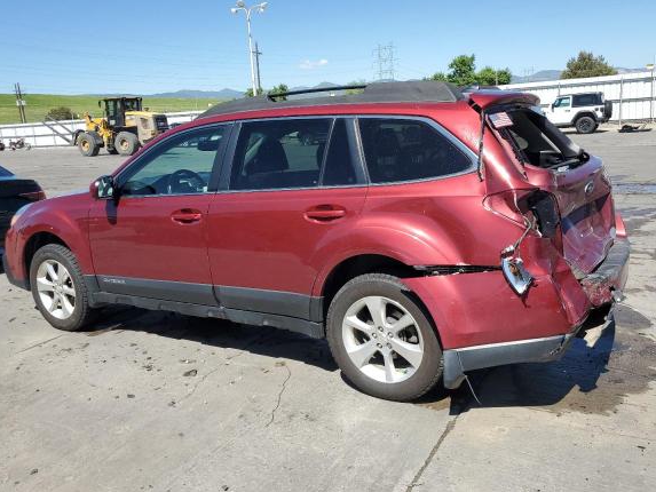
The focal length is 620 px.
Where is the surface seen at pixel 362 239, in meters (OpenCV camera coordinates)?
(0.20, -0.04, 3.55)

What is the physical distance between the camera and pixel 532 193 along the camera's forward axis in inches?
128

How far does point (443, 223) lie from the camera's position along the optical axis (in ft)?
11.0

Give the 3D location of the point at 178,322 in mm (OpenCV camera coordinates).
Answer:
(-1351, 686, 5583)

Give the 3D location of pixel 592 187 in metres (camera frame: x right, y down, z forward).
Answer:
(1.67, -0.37, 3.91)

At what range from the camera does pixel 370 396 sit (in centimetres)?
383

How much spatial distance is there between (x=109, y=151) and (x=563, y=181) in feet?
108

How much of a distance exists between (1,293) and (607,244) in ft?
20.4

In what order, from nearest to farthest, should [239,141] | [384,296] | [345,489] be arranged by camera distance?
[345,489]
[384,296]
[239,141]

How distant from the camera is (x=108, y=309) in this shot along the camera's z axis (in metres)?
5.95

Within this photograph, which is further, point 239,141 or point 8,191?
point 8,191

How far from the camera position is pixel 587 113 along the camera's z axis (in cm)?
2990

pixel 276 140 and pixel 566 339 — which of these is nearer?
pixel 566 339

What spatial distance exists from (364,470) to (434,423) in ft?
1.96

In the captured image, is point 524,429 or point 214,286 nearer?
point 524,429

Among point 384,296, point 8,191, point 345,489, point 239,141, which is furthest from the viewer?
point 8,191

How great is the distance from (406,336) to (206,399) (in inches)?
52.4

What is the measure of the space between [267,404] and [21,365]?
6.94ft

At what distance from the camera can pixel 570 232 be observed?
11.7 ft

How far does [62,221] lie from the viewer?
17.0ft

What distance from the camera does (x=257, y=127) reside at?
4259mm

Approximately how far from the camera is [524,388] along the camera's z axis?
383cm

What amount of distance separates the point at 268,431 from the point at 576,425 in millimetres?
1684
